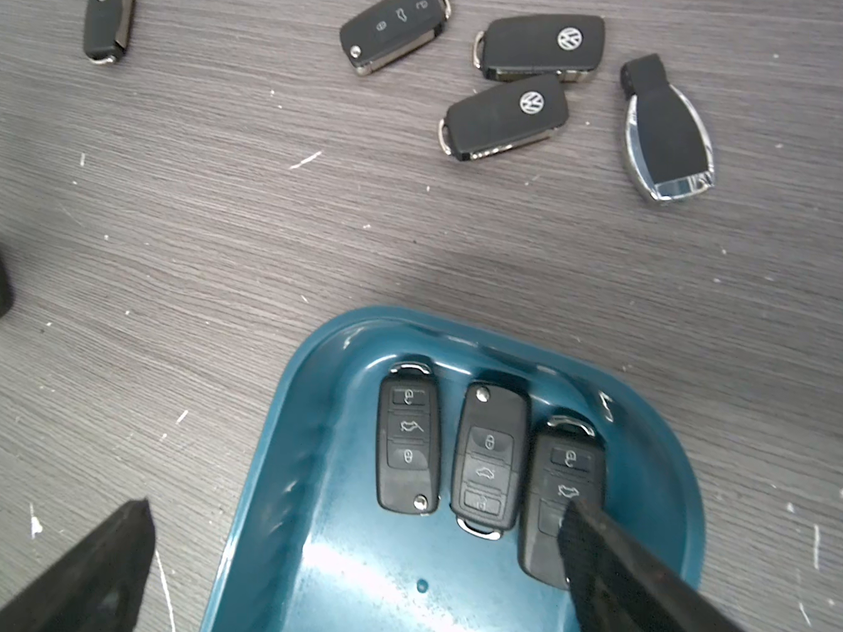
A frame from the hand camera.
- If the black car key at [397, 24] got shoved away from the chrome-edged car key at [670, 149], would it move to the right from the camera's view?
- No.
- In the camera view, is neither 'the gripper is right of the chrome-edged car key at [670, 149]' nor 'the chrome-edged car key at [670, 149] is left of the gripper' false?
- No.
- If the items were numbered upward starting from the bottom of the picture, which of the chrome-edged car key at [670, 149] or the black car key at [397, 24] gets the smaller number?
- The chrome-edged car key.
